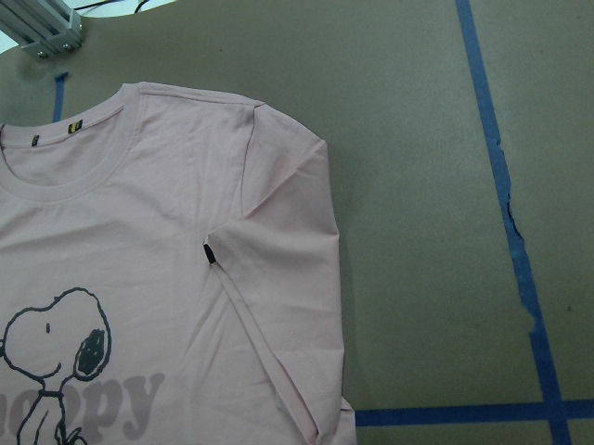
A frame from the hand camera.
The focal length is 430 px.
Input: camera to the spot at pixel (54, 306) distance pls
Round it. Say it as you would aloud.
Output: thirty-seven centimetres
Input: Any idea how far the spot at pixel (115, 78) is from the spot at pixel (454, 19)? Round it. Say it as you would aloud.
Output: thirty-two centimetres
Input: So which is further, the spot at pixel (200, 177) or the spot at pixel (78, 52)?
Output: the spot at pixel (78, 52)
Input: How far away from the viewer does the spot at pixel (454, 19) sit? Round it. Say it as you would aloud.
Output: thirty-five centimetres
Input: How far back from the lens is the spot at pixel (415, 201)? Round it. Say it as you would aloud.
Output: thirty-one centimetres
Input: When you look at this picture and think about how far things are from the camera, which would you say is nearer, the spot at pixel (115, 78) or the spot at pixel (290, 230)?
Output: the spot at pixel (290, 230)
